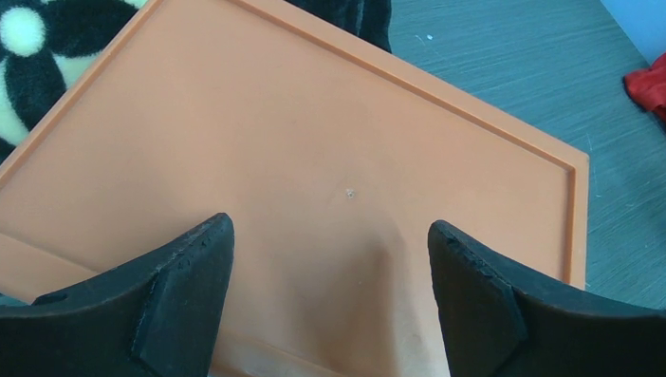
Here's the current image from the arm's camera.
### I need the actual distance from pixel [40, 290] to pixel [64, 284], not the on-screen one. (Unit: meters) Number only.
0.007

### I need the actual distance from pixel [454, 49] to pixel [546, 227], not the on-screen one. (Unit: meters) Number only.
0.405

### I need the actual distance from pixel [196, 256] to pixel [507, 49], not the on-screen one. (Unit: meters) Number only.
0.585

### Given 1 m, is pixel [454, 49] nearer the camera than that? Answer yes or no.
Yes

